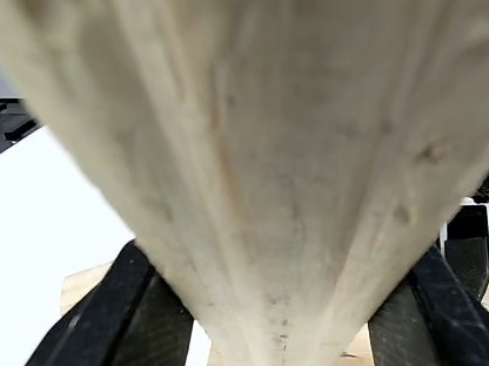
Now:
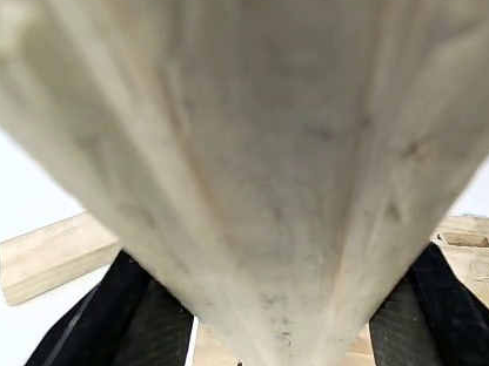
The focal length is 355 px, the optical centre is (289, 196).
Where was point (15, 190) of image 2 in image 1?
[82, 258]
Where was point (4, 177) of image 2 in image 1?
[73, 249]
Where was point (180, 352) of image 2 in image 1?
on the gripper
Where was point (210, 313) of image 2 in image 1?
on the gripper
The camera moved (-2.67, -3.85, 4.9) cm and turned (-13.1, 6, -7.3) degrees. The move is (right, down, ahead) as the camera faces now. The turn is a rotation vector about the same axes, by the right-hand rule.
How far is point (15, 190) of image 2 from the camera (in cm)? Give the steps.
Match in image 1: (82, 258)
Lens distortion: small
With the camera's turn undone = (82, 258) rotated by (13.1, -6, 7.3) degrees = (29, 147)
Parallax in y = 147 - 190 = -43 px
Pixels from centre = 147 - 196 = -49 px
Depth = (focal length * move down - pixels from centre * move ahead) / parallax = (355 * (-3.85) - (-49) * 4.9) / (-43) = (-1366.75 - (-240.1)) / (-43) = -1126.65 / (-43) = 26.2 cm
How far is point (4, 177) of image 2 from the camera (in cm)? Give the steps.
Match in image 1: (73, 249)
Lens distortion: small
With the camera's turn undone = (73, 249) rotated by (13.1, -6, 7.3) degrees = (18, 136)
Parallax in y = 136 - 177 = -41 px
Pixels from centre = 136 - 196 = -60 px
Depth = (focal length * move down - pixels from centre * move ahead) / parallax = (355 * (-3.85) - (-60) * 4.9) / (-41) = (-1366.75 - (-294)) / (-41) = -1072.75 / (-41) = 26.2 cm
